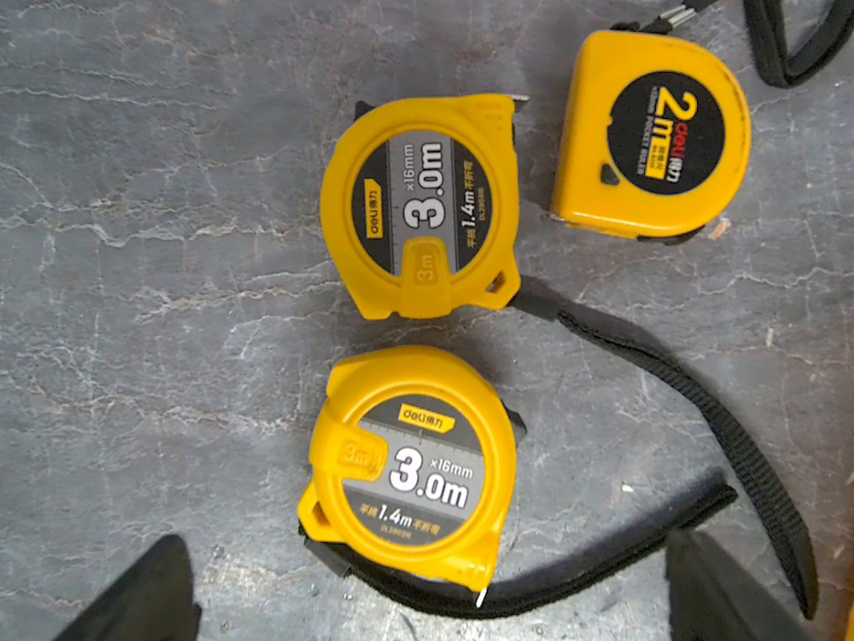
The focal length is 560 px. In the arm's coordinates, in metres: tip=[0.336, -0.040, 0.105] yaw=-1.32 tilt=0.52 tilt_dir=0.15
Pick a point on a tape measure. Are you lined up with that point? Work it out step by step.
Tape measure: at (412, 451)
Where the gripper would land: (412, 457)
Gap right in the picture ~ 0.000 m
Gap up in the picture ~ 0.001 m
Picture right, in the arm's axes = (cos(yaw), sin(yaw)) = (cos(-1.32), sin(-1.32)) = (0.248, -0.969)
Picture up, in the arm's axes = (-sin(yaw), cos(yaw)) = (0.969, 0.248)
Move = gap right * picture right + gap up * picture up = 0.000 * (0.248, -0.969) + 0.001 * (0.969, 0.248) = (0.001, 0.000) m
New position = tip + move = (0.336, -0.040) + (0.001, 0.000) = (0.337, -0.040) m
Length of the move = sqrt(0.001**2 + 0.000**2) = 0.001 m
Lined up (within 0.02 m)? 0.001 < 0.02, so yes
